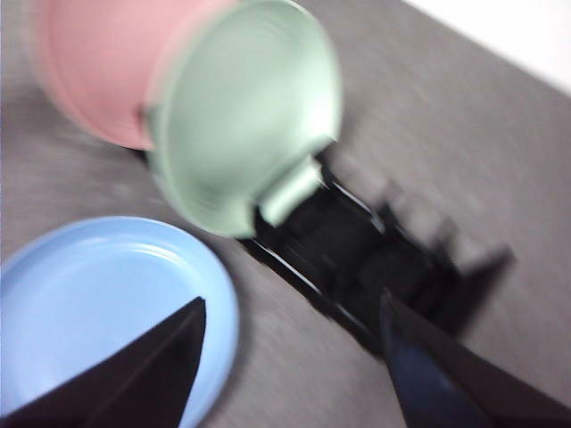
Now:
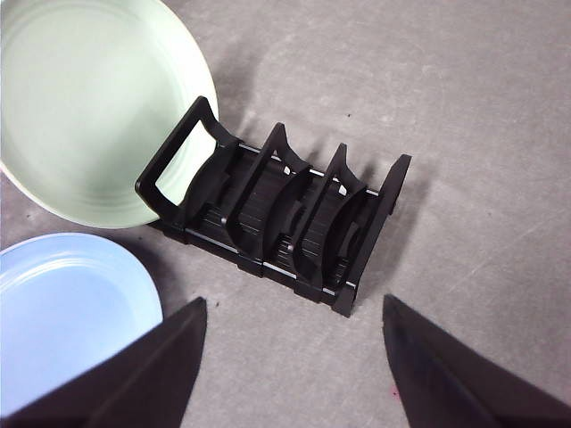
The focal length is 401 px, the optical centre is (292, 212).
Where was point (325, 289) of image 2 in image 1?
hidden
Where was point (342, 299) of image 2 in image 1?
hidden
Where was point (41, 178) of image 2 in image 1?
[176, 170]
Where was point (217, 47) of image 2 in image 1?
hidden
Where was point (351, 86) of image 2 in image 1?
[447, 164]
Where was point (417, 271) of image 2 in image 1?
hidden
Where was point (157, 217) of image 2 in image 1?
[249, 233]
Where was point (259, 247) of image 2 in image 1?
[339, 292]
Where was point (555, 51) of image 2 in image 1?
out of view
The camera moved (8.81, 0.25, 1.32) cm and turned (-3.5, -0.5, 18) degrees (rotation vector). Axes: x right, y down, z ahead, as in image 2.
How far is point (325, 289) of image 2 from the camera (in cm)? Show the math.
Match in image 1: hidden, so can't triangulate
Estimated depth ≈ 32.7 cm
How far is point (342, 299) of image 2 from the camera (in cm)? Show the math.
Match in image 1: hidden, so can't triangulate
Estimated depth ≈ 30.1 cm
